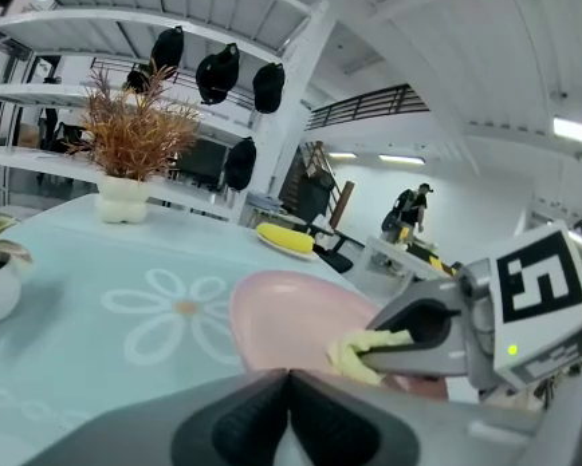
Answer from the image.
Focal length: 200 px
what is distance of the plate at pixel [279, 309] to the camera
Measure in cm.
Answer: 22.7
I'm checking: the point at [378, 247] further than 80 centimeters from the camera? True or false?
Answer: True.
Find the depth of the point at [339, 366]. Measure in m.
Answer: 0.152
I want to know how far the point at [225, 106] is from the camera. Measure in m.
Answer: 4.379
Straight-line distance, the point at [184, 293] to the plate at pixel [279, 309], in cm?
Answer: 11.2
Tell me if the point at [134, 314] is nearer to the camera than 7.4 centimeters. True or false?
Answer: False.
